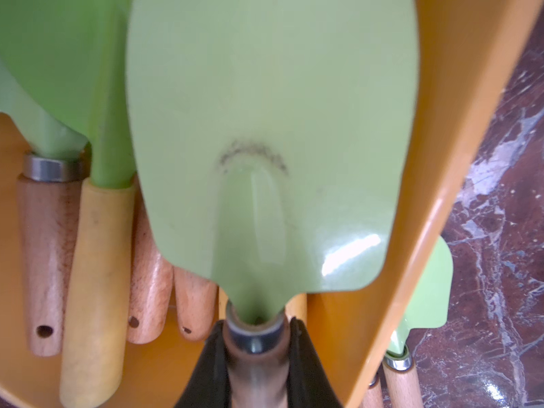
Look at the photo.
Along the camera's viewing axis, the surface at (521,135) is 117 millimetres out.
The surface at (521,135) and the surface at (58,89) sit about 199 millimetres from each other.
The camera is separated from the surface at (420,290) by 158 millimetres.
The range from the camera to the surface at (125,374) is 116 millimetres.
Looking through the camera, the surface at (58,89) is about 74 millimetres away.
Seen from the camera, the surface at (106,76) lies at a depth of 71 millimetres.
